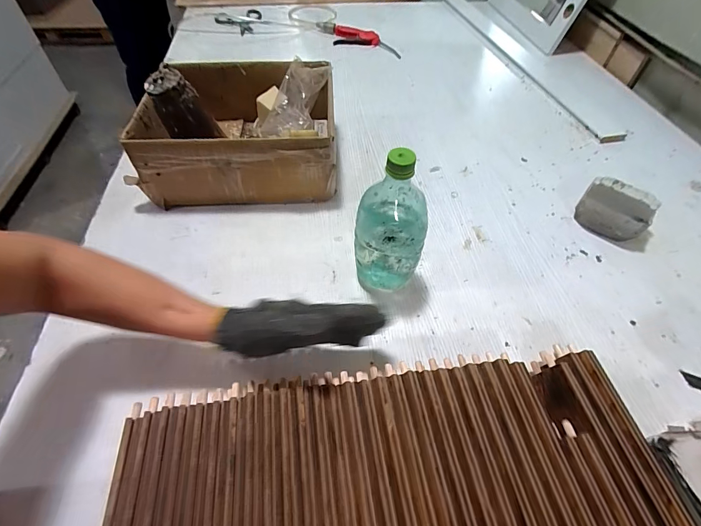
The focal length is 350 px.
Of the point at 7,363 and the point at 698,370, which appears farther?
the point at 7,363

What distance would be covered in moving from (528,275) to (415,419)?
295 millimetres

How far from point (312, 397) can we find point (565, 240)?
0.47 m

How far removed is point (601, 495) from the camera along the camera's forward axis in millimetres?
327

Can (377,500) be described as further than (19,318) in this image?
No

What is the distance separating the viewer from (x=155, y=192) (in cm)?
58.9

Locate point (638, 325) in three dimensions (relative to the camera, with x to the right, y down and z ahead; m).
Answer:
(0.393, 0.084, 0.489)

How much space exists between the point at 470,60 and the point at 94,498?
117.1 cm

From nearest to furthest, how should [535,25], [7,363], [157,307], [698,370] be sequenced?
[157,307], [698,370], [535,25], [7,363]

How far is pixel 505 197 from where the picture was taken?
636 mm

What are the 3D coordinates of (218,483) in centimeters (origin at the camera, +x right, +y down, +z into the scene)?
(-11.9, 19.9, 32.1)

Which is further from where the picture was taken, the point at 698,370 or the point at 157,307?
the point at 698,370

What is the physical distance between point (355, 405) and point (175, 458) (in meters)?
0.18

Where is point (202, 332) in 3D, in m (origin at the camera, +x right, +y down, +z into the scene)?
(-0.155, 0.073, 0.370)

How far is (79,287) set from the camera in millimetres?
346

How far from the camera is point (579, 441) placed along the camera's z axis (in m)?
0.35

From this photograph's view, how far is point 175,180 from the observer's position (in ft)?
1.87

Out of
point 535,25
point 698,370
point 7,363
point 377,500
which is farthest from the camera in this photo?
point 7,363

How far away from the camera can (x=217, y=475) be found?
12.82 inches

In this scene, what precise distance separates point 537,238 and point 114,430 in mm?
637

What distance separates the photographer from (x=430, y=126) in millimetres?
781

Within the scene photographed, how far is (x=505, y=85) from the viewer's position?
893 mm

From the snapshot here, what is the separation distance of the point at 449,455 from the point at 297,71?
0.65 m
